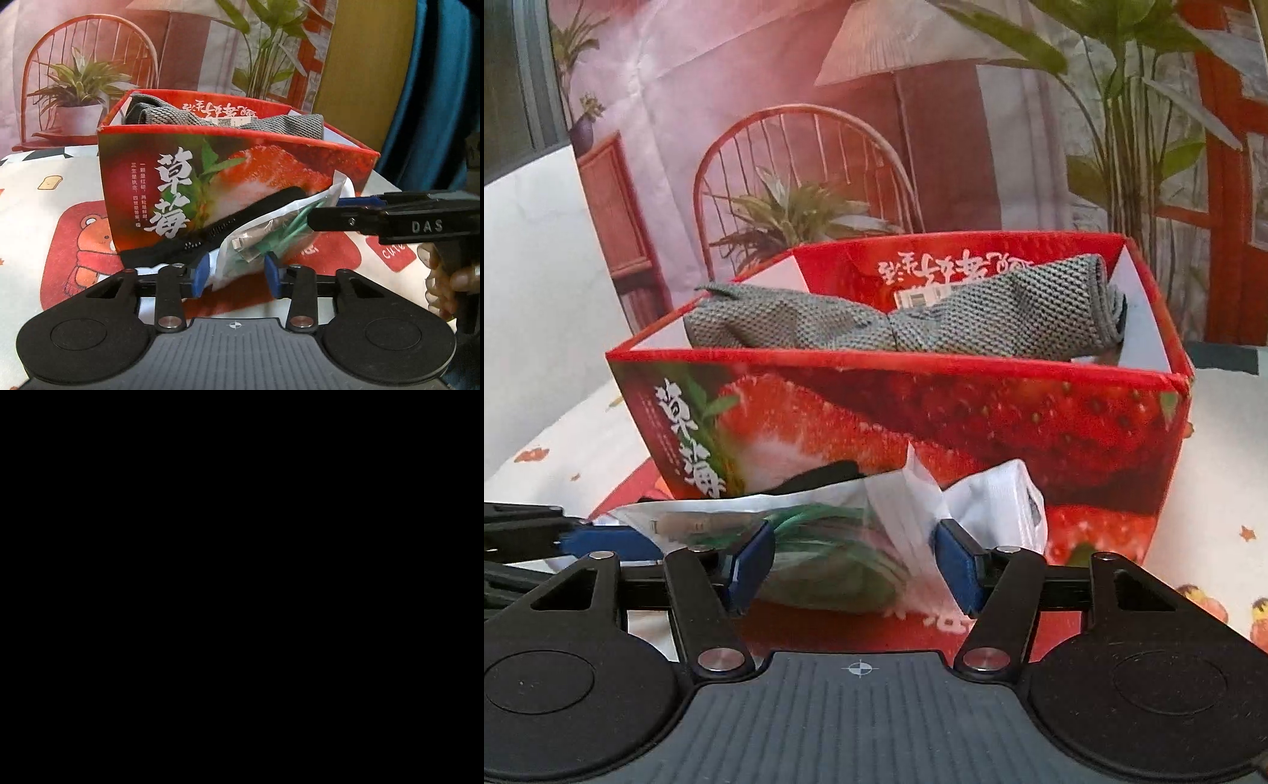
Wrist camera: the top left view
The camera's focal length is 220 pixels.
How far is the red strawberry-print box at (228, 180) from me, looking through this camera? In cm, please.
I'd say 19.1 cm.
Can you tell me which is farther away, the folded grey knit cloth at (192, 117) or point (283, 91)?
Point (283, 91), it's more distant.
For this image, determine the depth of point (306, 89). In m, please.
Point (306, 89) sits about 0.643 m away.
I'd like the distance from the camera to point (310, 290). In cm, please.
I'd say 7.9 cm.
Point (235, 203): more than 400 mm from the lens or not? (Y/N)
N
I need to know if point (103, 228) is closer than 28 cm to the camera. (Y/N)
Y
